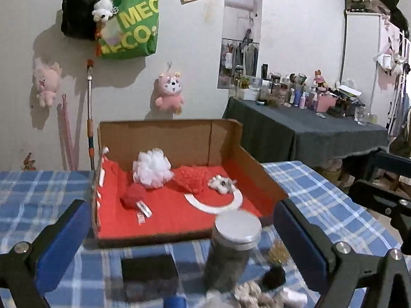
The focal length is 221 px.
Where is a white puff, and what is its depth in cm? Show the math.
Pixel: (152, 168)
Edges: (133, 173), (170, 165)
Apparent span = sqrt((170 - 133)^2 + (173 - 165)^2) = 38 px
Real span ≈ 8.7 cm
Depth = focal length * real span / apparent span = 221 * 8.7 / 38 = 50.6 cm
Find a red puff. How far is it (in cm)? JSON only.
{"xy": [192, 180], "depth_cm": 47.9}
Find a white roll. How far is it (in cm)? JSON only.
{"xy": [295, 297], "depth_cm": 22.2}
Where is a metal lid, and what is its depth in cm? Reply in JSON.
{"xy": [237, 225], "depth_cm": 23.6}
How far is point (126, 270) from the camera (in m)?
0.227
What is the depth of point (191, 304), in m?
0.237
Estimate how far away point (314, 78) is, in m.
1.560
